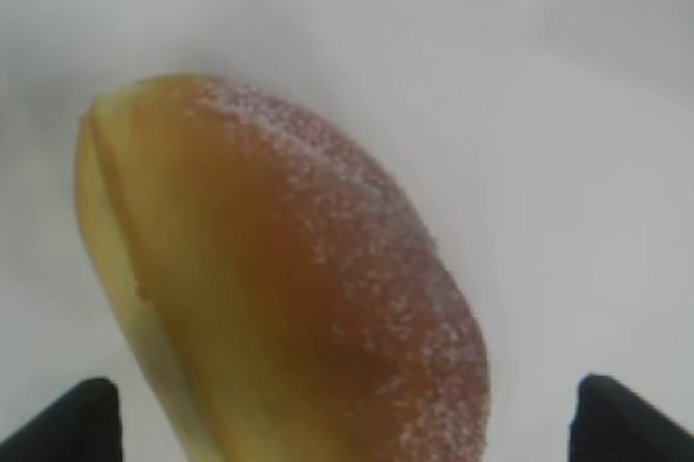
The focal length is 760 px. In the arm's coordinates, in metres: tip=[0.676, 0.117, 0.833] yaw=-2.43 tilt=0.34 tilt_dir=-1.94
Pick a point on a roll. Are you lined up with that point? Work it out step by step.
Roll: pixel (286, 348)
Going straight down, the gripper lands at: (340, 420)
Gap right in the picture ≈ -0.009 m
Gap up in the picture ≈ 0.013 m
Picture right, in the arm's axes = (cos(yaw), sin(yaw)) = (cos(-2.43), sin(-2.43)) = (-0.757, -0.653)
Picture up, in the arm's axes = (-sin(yaw), cos(yaw)) = (0.653, -0.757)
Move = gap right * picture right + gap up * picture up = -0.009 * (-0.757, -0.653) + 0.013 * (0.653, -0.757) = (0.015, -0.004) m
Target = tip + move = (0.676, 0.117) + (0.015, -0.004) = (0.691, 0.113) m
Distance to move = sqrt(0.015^2 + (-0.004)^2) = 0.016 m
Lined up (within 0.02 m)? 0.016 < 0.02, so yes
